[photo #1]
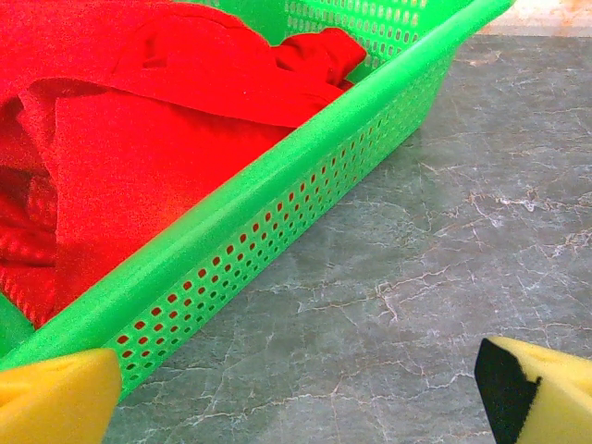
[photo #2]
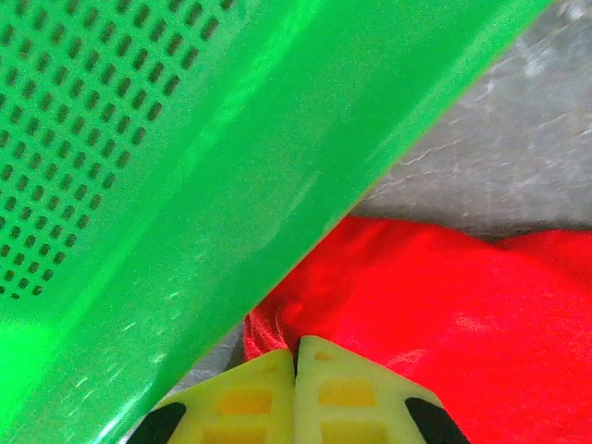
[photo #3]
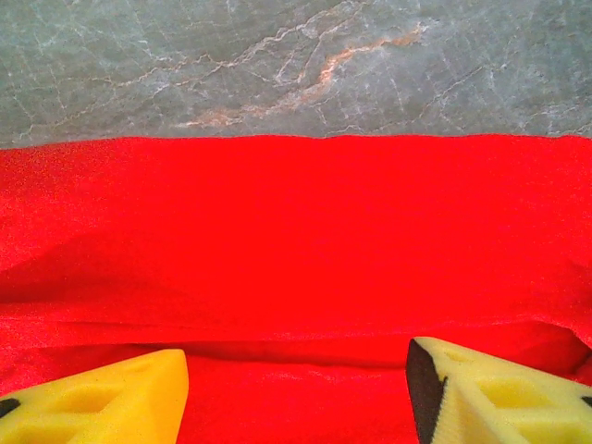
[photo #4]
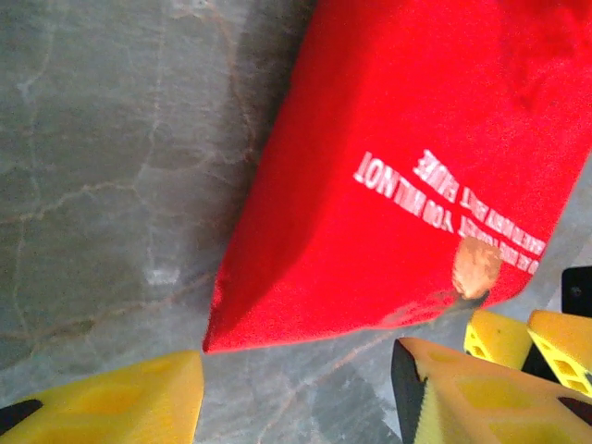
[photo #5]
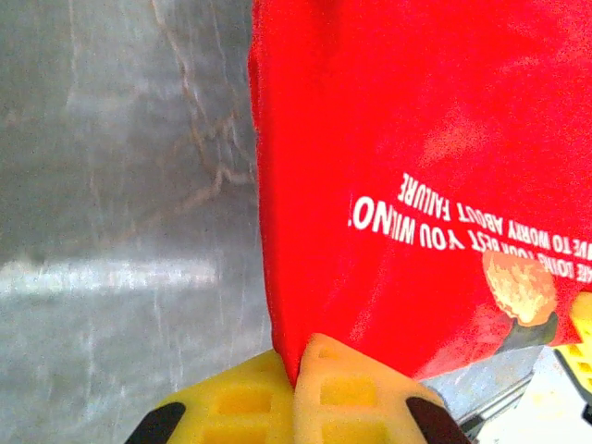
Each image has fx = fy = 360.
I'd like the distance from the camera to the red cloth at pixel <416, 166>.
0.136 metres.

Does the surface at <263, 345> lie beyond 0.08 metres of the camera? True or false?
True.

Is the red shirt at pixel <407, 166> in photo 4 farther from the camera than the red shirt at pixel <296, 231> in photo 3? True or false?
False.

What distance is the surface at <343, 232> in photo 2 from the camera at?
0.152 metres.

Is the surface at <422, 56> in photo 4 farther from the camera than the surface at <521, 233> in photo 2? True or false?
False.

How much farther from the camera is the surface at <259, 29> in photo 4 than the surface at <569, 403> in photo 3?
0.026 metres.

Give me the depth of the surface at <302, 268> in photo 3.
0.210 metres.

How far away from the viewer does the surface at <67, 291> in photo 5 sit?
0.103 metres.

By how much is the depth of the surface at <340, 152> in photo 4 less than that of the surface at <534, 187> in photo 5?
0.086 metres.

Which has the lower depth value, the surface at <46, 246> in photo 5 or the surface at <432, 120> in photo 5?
The surface at <46, 246> in photo 5.

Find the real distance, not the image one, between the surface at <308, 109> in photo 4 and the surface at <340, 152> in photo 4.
0.014 metres.

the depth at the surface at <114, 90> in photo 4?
0.073 metres.

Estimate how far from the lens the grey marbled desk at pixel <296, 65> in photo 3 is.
0.222 metres.

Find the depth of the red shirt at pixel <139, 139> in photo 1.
0.153 metres.

